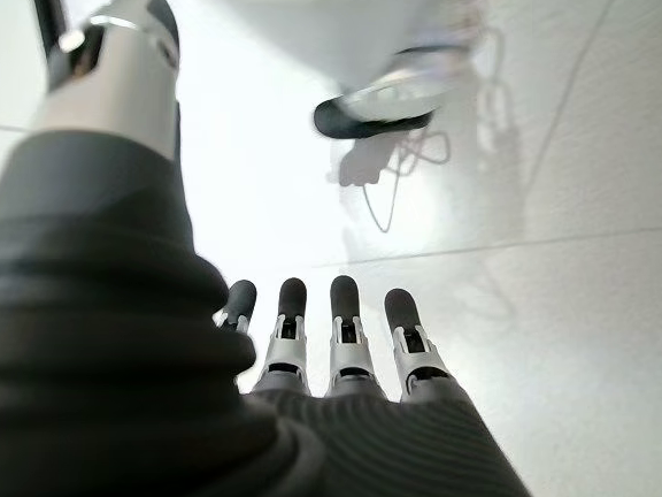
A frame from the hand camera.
> I need to know: is the point at <541, 273> over 1 m from the camera?
No
> Range to the pale floor at <583, 136>? Report lengths in metres. Roughly is fine.
0.58
> Would the point at <538, 51> be more than 0.4 m from the camera in this shot?
Yes
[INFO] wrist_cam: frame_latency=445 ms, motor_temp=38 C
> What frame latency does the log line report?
445 ms
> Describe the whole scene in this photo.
A robotic hand with dark fingertips and silver finger segments reaches over a pale, glossy floor with thin seam lines. A ribbed dark thumb fills the left side. Near the top is a blurry pale object with a dark end, along with a thin, looping cord and some reflections.
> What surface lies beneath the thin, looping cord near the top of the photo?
A pale, shiny floor
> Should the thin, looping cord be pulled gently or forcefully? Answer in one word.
Gently
> Checking: how far is the point at <283, 160> from my camera right now? Report lengths in metres. Roughly is fine.
0.61
